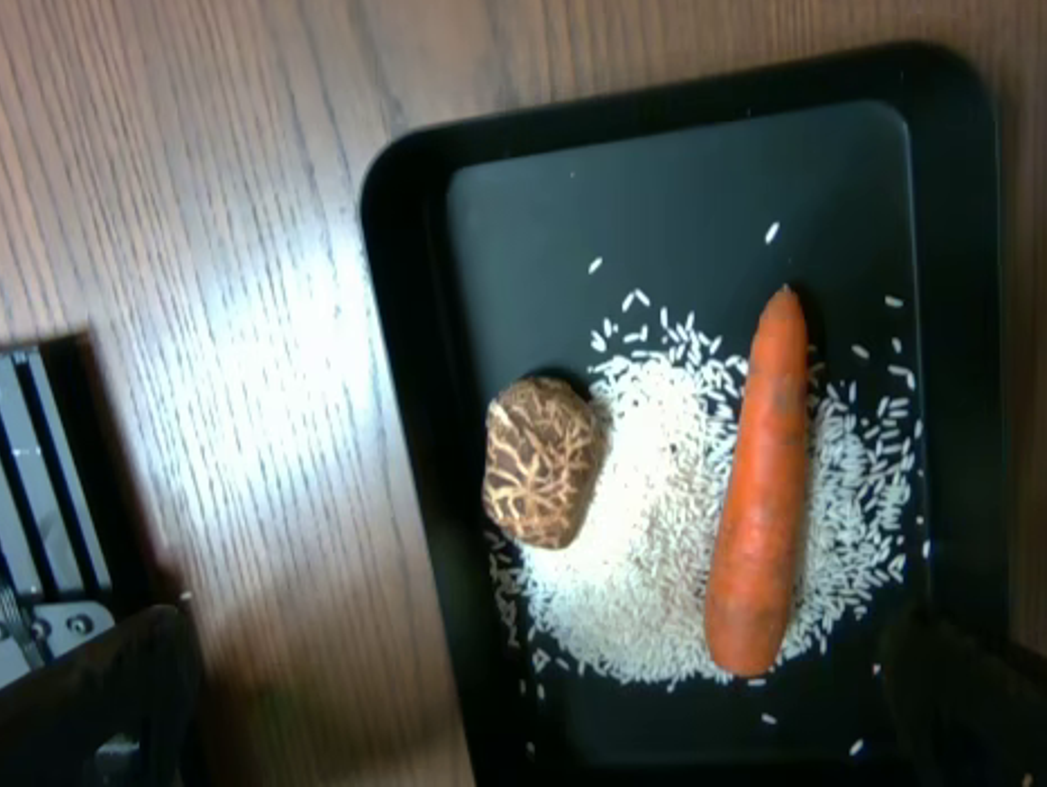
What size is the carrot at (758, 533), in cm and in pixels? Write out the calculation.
True size ≈ 13.3 cm
Opposite edges: (737, 673), (795, 297)
Size in pixels = √((795 - 737)² + (673 - 297)²) = 380 px
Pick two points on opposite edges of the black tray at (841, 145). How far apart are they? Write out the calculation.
True size ≈ 18.8 cm
Opposite edges: (418, 494), (998, 394)
Size in pixels = √((998 - 418)² + (494 - 394)²) = 589 px
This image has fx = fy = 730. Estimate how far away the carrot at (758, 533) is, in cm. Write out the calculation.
Distance = focal length · true size / size in pixels = 730 · 13.3 / 380 = 25.6 cm
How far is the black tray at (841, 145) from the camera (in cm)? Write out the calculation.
Distance = focal length · true size / size in pixels = 730 · 18.8 / 589 = 23.3 cm
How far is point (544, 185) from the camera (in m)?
0.254
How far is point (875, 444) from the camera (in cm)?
25.9
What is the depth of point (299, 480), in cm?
30.0
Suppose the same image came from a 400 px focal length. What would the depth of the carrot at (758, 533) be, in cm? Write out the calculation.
Distance = focal length · true size / size in pixels = 400 · 13.3 / 380 = 14.0 cm
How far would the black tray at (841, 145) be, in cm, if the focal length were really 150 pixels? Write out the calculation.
Distance = focal length · true size / size in pixels = 150 · 18.8 / 589 = 4.8 cm
